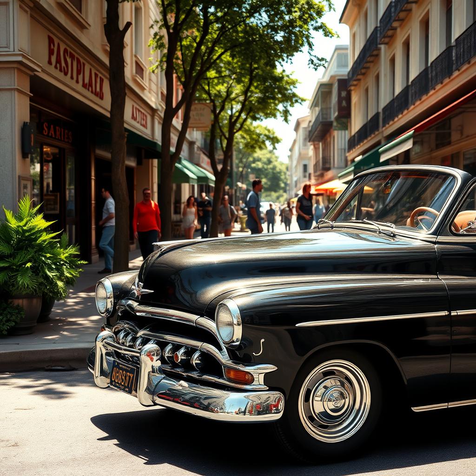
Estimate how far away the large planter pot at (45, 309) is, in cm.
808.6
